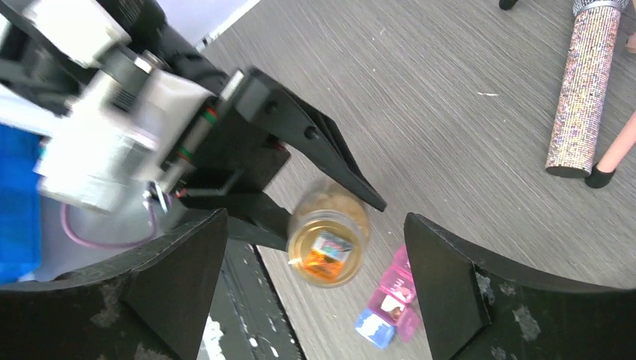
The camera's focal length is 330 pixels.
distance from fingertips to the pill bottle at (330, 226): 1.8 cm
